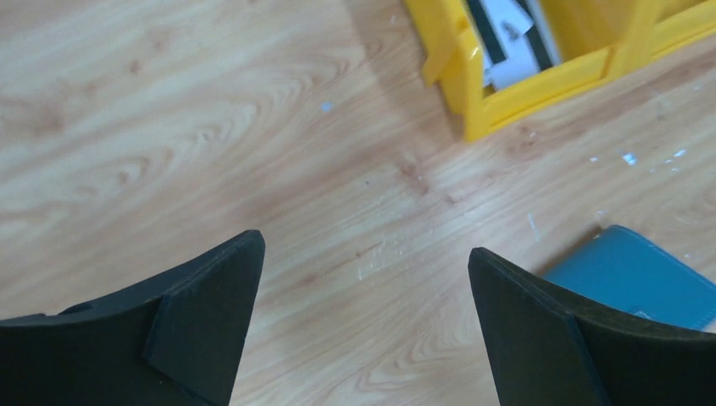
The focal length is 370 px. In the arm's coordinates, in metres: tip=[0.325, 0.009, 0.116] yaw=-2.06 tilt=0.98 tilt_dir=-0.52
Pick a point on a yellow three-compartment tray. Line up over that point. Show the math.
Yellow three-compartment tray: at (473, 93)
Where the gripper would land: (357, 249)
Error right in the picture ≈ 0.064 m
Error up in the picture ≈ 0.091 m
Picture right, in the arm's axes = (cos(yaw), sin(yaw)) = (cos(-2.06), sin(-2.06)) = (-0.470, -0.883)
Picture up, in the arm's axes = (-sin(yaw), cos(yaw)) = (0.883, -0.470)
Move = error right × picture right + error up × picture up = 0.064 × (-0.470, -0.883) + 0.091 × (0.883, -0.470) = (0.050, -0.099) m
Target = tip + move = (0.325, 0.009) + (0.050, -0.099) = (0.375, -0.090) m
Length of the move = √(0.050² + (-0.099)²) = 0.111 m
Lined up before moving (within 0.02 m)? 0.111 ≥ 0.02, so no
